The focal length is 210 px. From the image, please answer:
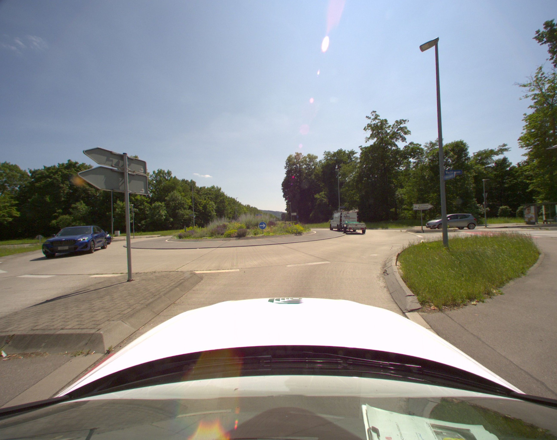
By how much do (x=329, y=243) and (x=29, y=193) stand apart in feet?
227

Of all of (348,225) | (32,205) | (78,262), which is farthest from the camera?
(32,205)

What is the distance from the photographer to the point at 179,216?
55.7 meters

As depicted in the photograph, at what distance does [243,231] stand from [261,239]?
1.45 meters

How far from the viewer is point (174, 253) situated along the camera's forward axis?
1016 cm

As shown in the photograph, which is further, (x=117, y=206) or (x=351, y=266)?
(x=117, y=206)

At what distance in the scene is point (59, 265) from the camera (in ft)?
28.8

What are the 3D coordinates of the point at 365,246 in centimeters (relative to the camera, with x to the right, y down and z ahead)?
(407, 135, 1024)

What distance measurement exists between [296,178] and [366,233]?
51.4m

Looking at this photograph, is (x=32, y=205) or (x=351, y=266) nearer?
(x=351, y=266)

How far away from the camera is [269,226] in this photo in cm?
1906

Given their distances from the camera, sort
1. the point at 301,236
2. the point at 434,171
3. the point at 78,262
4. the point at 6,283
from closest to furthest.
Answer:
the point at 6,283 → the point at 78,262 → the point at 301,236 → the point at 434,171

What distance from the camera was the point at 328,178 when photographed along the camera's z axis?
2453 inches

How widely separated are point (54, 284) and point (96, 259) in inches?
183

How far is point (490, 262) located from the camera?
4660 mm

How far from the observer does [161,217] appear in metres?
46.3

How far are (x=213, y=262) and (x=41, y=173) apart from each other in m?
61.1

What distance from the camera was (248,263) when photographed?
23.9ft

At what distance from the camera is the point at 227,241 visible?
542 inches

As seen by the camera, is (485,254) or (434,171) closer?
(485,254)

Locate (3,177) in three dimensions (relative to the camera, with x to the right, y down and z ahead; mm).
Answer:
(-65971, -9672, 49371)

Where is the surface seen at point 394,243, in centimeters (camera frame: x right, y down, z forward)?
(595, 130, 1103)

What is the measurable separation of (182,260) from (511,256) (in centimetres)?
1017
